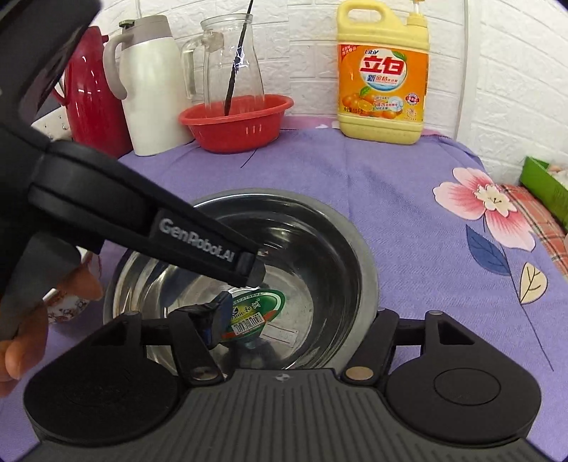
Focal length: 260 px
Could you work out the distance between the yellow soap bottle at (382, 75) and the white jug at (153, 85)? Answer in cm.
36.0cm
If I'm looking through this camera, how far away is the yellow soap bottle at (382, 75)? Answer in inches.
12.7in
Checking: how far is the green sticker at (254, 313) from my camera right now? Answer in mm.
140mm
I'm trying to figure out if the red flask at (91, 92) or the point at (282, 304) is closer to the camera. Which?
the point at (282, 304)
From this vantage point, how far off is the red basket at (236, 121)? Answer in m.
0.331m
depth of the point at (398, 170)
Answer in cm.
30.6cm
